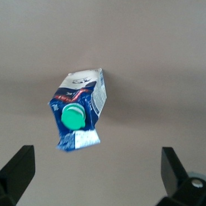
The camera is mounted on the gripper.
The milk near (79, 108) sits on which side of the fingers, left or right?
That's left.
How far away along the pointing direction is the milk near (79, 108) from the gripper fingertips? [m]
About 0.132 meters.
